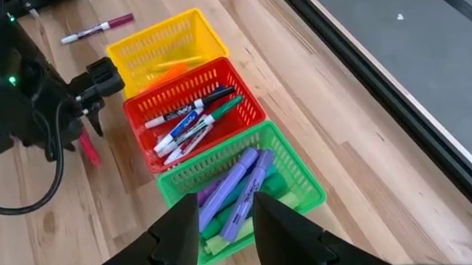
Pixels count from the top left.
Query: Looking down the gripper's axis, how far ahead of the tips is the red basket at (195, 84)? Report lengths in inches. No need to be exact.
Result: Estimated 13 inches.
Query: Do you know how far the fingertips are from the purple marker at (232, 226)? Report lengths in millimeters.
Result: About 225 millimeters straight-line.
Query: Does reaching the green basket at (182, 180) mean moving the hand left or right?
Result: Left!
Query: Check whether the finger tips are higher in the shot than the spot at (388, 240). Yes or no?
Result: Yes.
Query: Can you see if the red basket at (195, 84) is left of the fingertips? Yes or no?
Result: yes
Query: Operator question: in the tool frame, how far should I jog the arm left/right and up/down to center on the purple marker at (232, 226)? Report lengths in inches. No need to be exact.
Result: It's 1 inch to the right and 5 inches down in the gripper's frame.
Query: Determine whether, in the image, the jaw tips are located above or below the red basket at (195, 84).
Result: In the image, the jaw tips are below the red basket at (195, 84).
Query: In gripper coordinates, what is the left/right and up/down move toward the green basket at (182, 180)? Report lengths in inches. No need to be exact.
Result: The in-plane displacement from the gripper axis to the green basket at (182, 180) amounts to 1 inch left and 4 inches down.
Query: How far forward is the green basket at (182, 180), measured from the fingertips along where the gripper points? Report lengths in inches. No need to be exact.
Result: Around 9 inches to go.
